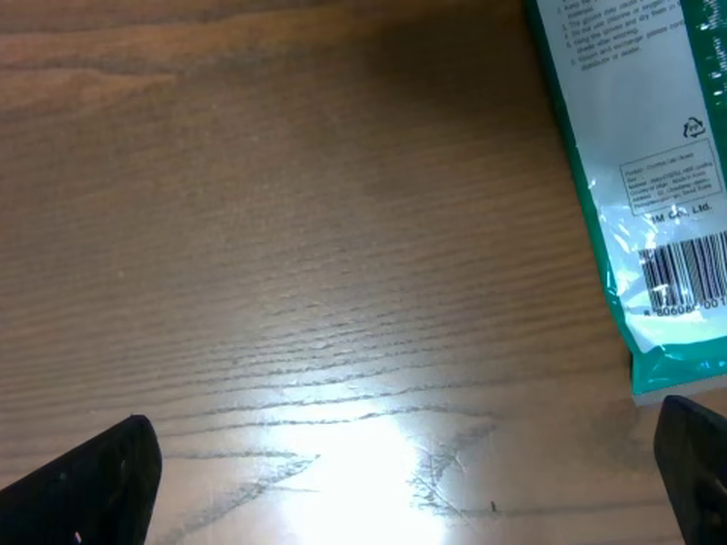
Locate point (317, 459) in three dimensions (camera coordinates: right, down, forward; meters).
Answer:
(-0.022, 0.089, 0.235)

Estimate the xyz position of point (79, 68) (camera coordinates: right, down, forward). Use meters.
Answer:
(-0.121, -0.087, 0.216)

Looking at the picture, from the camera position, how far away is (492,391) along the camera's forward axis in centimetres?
22.5

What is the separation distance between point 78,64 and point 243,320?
0.130 m

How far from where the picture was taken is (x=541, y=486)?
23.0 cm

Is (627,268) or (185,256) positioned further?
(185,256)

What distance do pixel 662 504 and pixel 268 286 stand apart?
0.215m

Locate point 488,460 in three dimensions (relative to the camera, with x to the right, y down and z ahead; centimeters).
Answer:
(6.0, 9.0, 23.0)

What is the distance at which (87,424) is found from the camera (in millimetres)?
240

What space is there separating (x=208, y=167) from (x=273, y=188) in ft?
0.098

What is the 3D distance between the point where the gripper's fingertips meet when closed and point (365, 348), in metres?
0.131

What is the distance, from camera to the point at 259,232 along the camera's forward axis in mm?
221

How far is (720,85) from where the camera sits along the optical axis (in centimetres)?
17.6

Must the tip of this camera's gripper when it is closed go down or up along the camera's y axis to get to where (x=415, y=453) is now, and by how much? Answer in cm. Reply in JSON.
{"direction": "down", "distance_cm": 5.1}

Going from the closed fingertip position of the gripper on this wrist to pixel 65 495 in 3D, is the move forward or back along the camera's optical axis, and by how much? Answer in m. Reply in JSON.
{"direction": "back", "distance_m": 0.024}

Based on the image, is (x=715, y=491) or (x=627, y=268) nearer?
(x=715, y=491)

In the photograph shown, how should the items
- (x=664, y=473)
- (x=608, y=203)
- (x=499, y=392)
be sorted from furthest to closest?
(x=499, y=392) > (x=608, y=203) > (x=664, y=473)

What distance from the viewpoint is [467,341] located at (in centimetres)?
22.2

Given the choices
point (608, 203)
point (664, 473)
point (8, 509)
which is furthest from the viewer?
point (608, 203)

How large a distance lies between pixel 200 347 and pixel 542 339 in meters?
0.157

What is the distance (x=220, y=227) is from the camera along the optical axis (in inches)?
8.75

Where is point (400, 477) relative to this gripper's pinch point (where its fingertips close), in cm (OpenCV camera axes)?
(1.2, 6.4, 13.9)

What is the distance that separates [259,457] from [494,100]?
0.641ft

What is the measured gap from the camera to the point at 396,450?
23.2 centimetres

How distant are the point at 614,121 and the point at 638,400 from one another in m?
0.127

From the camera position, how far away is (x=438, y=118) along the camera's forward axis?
0.209 metres

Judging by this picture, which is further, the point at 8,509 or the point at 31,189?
the point at 31,189
